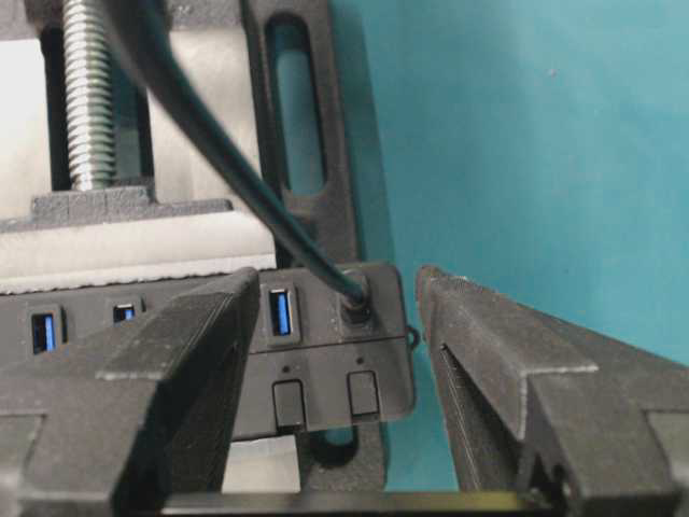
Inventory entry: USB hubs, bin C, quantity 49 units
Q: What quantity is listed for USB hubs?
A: The listed quantity is 49 units.
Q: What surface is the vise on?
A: On a teal surface
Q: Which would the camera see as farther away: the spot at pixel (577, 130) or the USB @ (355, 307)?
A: The spot at pixel (577, 130), I'd say.
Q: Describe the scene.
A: A dark USB hub with blue ports sits against a metal vise on a teal surface. A thick dark cable comes out of the hub near its right end. Two dark gripper fingers reach in from the bottom of the view.
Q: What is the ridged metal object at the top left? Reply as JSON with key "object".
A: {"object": "threaded screw"}
